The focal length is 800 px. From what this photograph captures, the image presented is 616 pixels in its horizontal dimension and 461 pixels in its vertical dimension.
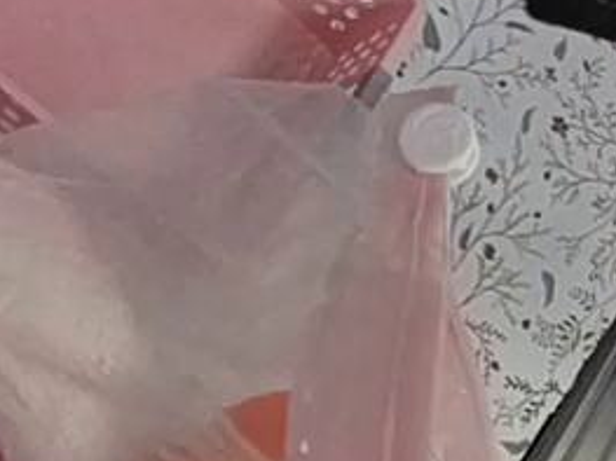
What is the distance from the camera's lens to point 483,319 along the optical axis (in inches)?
20.22

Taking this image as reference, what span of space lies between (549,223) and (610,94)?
0.167 m

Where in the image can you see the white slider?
[439,139]

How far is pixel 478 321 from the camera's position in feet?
1.681

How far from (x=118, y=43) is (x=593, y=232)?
385mm

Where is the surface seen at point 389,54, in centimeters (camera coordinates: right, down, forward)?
(4.3, -9.4, 41.8)

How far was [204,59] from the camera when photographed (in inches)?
17.79

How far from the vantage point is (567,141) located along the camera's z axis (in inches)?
24.01

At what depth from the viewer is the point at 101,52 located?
42.0cm

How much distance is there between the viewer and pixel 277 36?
48.2cm

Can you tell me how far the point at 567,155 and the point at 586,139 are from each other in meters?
0.034

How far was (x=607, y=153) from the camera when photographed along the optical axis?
635 mm

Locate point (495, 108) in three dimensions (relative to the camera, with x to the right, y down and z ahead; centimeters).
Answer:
(13.8, -9.0, 57.4)

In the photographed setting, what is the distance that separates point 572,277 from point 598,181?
96 mm

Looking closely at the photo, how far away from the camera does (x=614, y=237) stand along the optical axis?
0.611 metres
